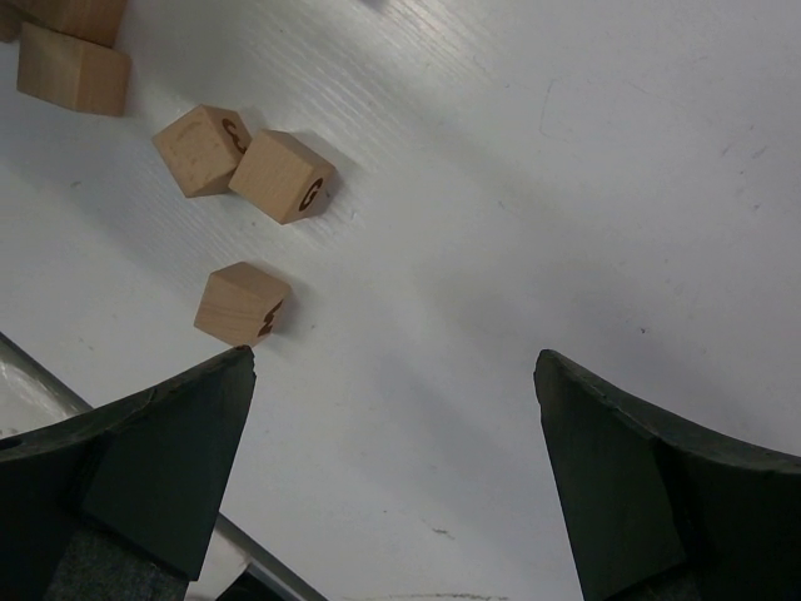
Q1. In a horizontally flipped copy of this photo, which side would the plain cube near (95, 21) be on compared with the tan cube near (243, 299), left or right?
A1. right

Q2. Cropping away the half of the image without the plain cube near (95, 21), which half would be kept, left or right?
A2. left

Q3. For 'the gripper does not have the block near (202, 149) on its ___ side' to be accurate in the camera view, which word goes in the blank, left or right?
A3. right

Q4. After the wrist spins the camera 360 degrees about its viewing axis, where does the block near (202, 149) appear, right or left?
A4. left

